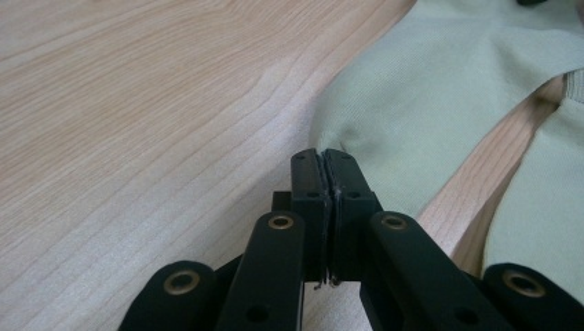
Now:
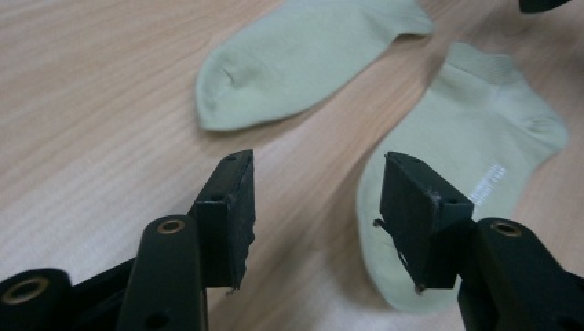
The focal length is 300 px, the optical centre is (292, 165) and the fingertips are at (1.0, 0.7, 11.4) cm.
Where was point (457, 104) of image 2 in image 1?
[582, 150]
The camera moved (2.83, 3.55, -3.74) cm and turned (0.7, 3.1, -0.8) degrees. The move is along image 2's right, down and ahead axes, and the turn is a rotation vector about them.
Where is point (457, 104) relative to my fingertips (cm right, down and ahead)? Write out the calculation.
In image 1: (582, 150)
Lens distortion: small
Corrected for the turn = (582, 150) rotated by (-0.7, -3.1, 0.8) degrees = (552, 158)
Shift in x = 552 - 457 = 95 px
Pixels from centre = 552 - 292 = 260 px
Depth = (focal length * move right - pixels from centre * move ahead) / shift = (300 * 2.83 - 260 * (-3.74)) / 95 = (849 - (-972.4)) / 95 = 1821.4 / 95 = 19.2 cm
Right of the camera ≈ 10.7 cm
Down from the camera ≈ -4.0 cm
From the fingertips = (right, down, depth) - fingertips = (10.7, -4.0, 19.2) - (1.0, 0.7, 11.4) = (9.7, -4.7, 7.8) cm
Would the fingertips close on that exact spot? no
